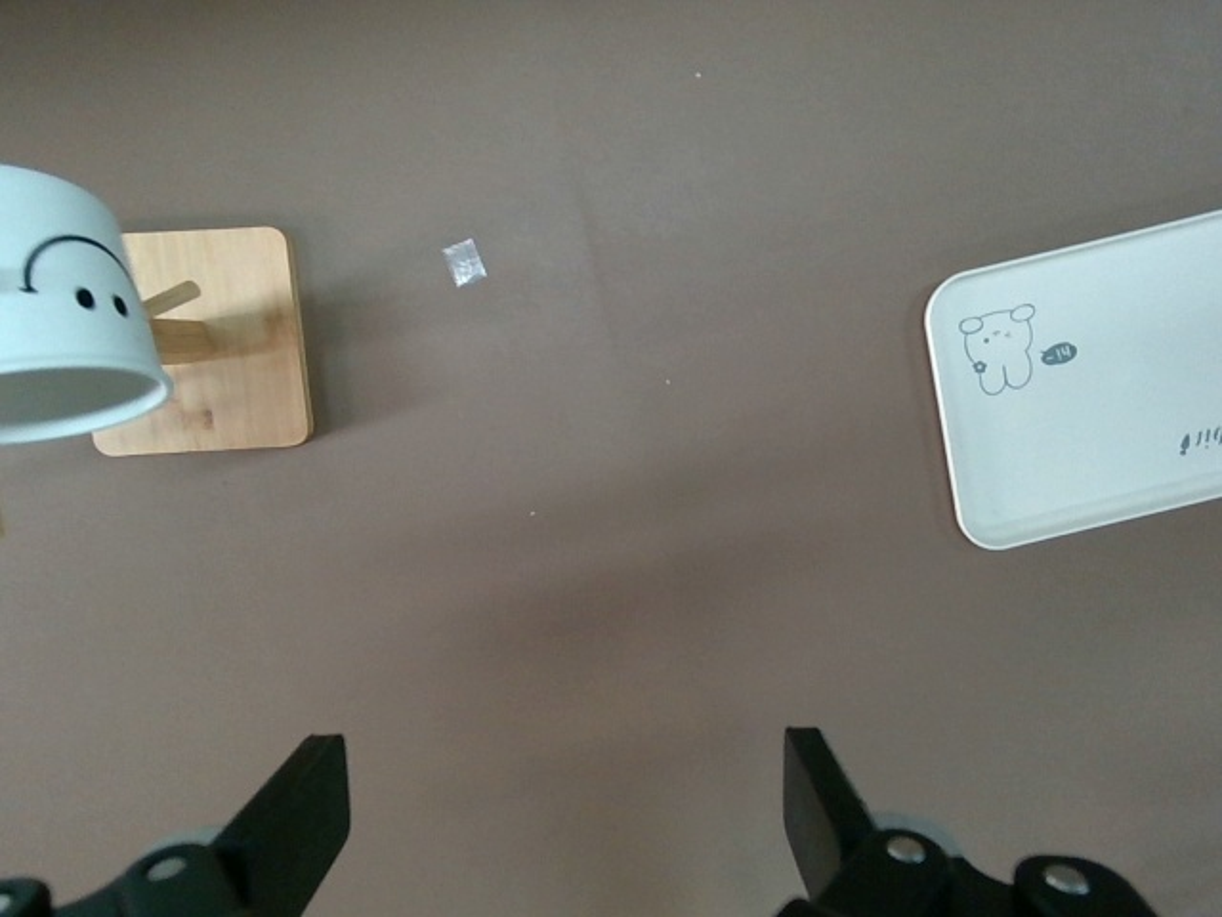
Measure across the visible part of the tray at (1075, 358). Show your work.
Physical size ≈ 21.8 cm
Edges: (1061, 251), (1125, 518)
Size in pixels = √((1125 − 1061)² + (518 − 251)²) = 275 px
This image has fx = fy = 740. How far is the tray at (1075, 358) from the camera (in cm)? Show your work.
Distance = focal length × physical size / size in pixels = 740 × 21.8 / 275 = 58.7 cm
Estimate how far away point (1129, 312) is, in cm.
56.2
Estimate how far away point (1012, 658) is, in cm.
60.5
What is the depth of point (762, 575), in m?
0.588
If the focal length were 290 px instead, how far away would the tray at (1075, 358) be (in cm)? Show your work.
Distance = focal length × physical size / size in pixels = 290 × 21.8 / 275 = 23.0 cm
